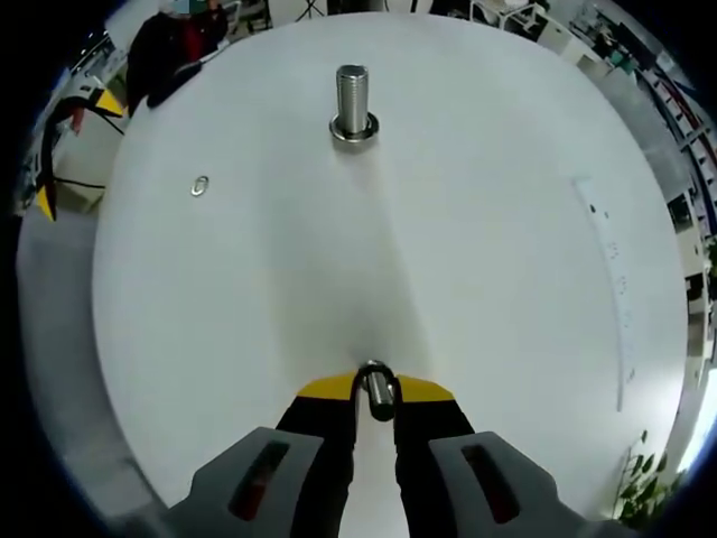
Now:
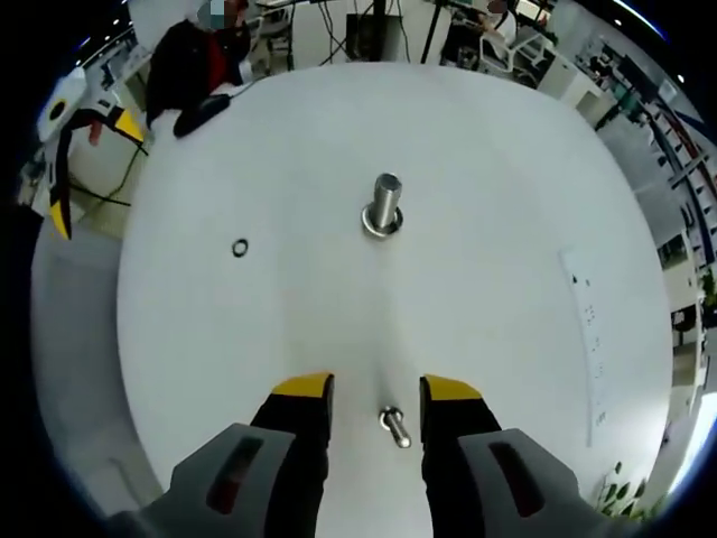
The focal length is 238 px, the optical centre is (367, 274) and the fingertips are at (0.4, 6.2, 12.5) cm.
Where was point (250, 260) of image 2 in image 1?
[212, 196]
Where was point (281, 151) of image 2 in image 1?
[251, 91]
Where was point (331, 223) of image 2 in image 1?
[299, 143]
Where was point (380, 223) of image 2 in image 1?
[351, 128]
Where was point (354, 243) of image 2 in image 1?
[327, 160]
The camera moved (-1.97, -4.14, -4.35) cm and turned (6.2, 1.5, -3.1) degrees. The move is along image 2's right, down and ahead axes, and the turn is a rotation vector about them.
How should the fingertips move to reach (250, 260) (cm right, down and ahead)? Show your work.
In image 1: (212, 196)
Lens distortion: too large to triangulate
Depth by eye ≈ 20.1 cm
Right of the camera ≈ -10.8 cm
Down from the camera ≈ -1.3 cm
From the fingertips = (right, down, depth) - fingertips = (-10.8, -1.3, 20.1) - (0.4, 6.2, 12.5) = (-11.2, -7.5, 7.6) cm
Would the fingertips close on that exact spot? no
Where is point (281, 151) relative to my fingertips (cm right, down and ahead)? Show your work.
In image 1: (251, 91)
Lens distortion: too large to triangulate
Depth by eye ≈ 24.0 cm
Right of the camera ≈ -10.0 cm
Down from the camera ≈ -14.4 cm
From the fingertips = (right, down, depth) - fingertips = (-10.0, -14.4, 24.0) - (0.4, 6.2, 12.5) = (-10.4, -20.6, 11.5) cm
Would the fingertips close on that exact spot? no
